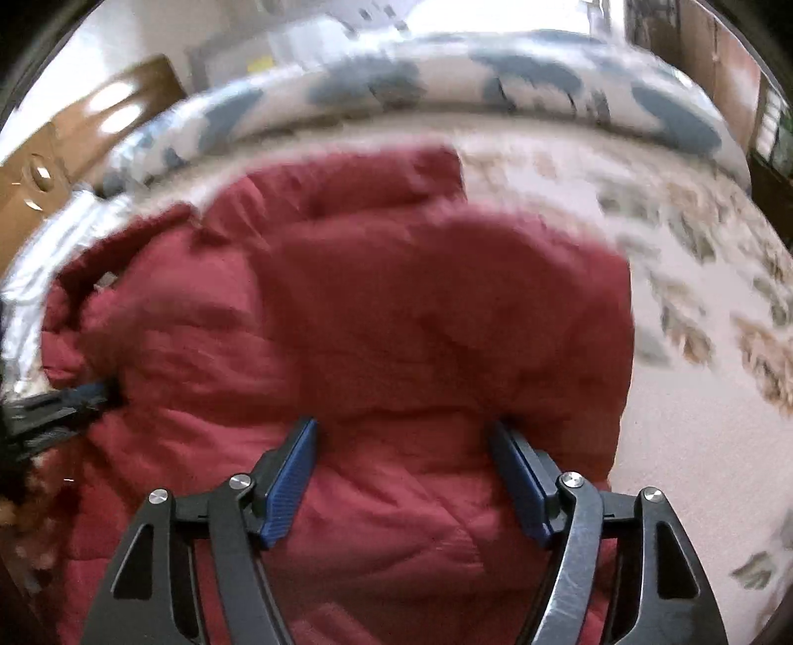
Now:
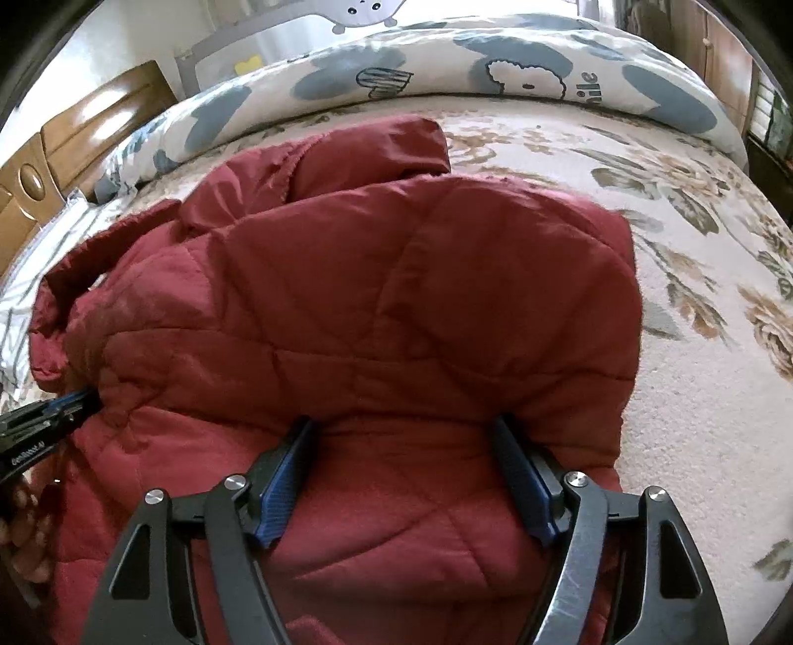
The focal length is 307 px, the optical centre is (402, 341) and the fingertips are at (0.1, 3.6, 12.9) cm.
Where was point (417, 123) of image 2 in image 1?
[437, 155]
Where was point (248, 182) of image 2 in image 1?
[270, 198]
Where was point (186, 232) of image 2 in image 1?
[206, 241]
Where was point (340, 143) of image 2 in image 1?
[364, 167]
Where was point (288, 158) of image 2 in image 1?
[311, 178]
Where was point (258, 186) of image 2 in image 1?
[281, 202]
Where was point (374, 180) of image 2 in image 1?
[396, 204]
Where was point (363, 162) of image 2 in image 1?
[385, 187]
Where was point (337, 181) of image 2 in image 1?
[360, 203]
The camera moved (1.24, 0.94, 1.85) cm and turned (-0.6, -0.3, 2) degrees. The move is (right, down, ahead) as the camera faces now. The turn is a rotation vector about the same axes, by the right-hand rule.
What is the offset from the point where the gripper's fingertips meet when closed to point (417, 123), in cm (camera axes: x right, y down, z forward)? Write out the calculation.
Same point in image 1: (437, 155)
Lens distortion: too large to triangulate
Estimated depth ≈ 19.4 cm
Right of the camera ≈ 1.1 cm
Down from the camera ≈ -16.9 cm
Offset = (right, down, depth) − fingertips = (1.1, -16.9, 19.4) − (0.1, 3.6, 12.9) = (1.0, -20.5, 6.5) cm
Between the fingers? no
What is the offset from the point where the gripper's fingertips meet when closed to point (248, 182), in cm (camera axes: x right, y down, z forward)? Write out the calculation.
Same point in image 1: (270, 198)
Lens distortion: too large to triangulate
Estimated depth ≈ 21.4 cm
Right of the camera ≈ -13.3 cm
Down from the camera ≈ -13.7 cm
Offset = (right, down, depth) − fingertips = (-13.3, -13.7, 21.4) − (0.1, 3.6, 12.9) = (-13.4, -17.3, 8.5) cm
Between the fingers? no
